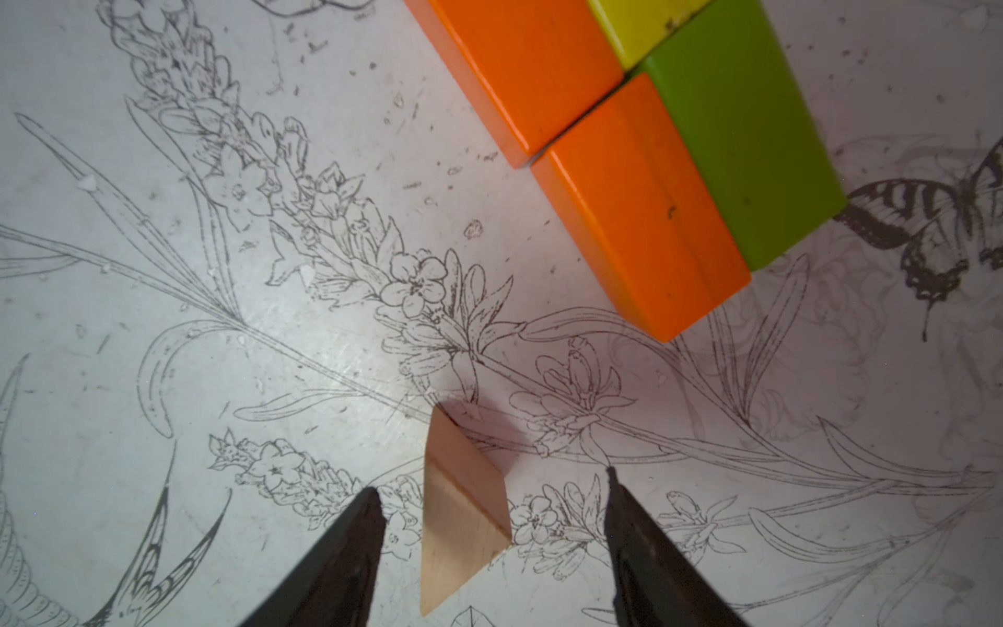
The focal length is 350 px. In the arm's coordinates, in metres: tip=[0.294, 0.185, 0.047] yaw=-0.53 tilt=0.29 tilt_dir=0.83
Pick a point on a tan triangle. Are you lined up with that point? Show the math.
Tan triangle: pixel (462, 522)
Spot straight below the gripper: (488, 428)
Offset right in the image ≈ -0.009 m
Offset up in the image ≈ -0.014 m
Image right, in the arm's axes = (cos(yaw), sin(yaw)) = (cos(-0.53), sin(-0.53)) = (0.863, -0.506)
Image up, in the arm's axes = (-sin(yaw), cos(yaw)) = (0.506, 0.863)
Move = offset right · image right + offset up · image up = -0.009 · (0.863, -0.506) + (-0.014) · (0.506, 0.863) = (-0.015, -0.008) m
Target = tip + move = (0.294, 0.185) + (-0.015, -0.008) = (0.279, 0.177) m
Distance to move = √((-0.015)² + (-0.008)²) = 0.017 m
Lined up (within 0.02 m)? 0.017 < 0.02, so yes
